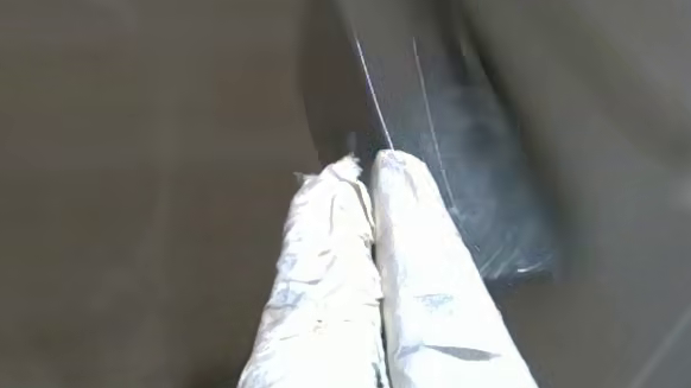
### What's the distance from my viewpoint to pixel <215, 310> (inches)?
20.1 inches

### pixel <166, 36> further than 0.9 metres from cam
No

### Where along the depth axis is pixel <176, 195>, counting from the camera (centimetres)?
43.2 centimetres

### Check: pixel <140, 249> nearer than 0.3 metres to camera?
No

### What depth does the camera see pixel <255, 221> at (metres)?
0.461 metres

